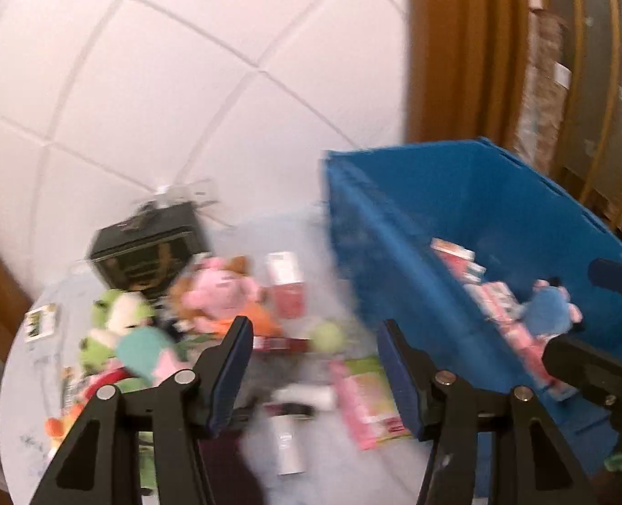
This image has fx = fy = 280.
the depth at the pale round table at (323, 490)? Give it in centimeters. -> Maybe 32.5 centimeters.
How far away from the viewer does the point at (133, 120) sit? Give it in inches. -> Looks like 21.1 inches.
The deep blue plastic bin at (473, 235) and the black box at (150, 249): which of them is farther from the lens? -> The farther one is the deep blue plastic bin.
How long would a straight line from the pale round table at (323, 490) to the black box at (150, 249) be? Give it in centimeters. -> Estimated: 57.3 centimeters.
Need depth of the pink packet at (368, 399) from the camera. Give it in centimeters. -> Around 40.0 centimeters.
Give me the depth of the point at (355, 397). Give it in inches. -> The point at (355, 397) sits about 15.7 inches away.
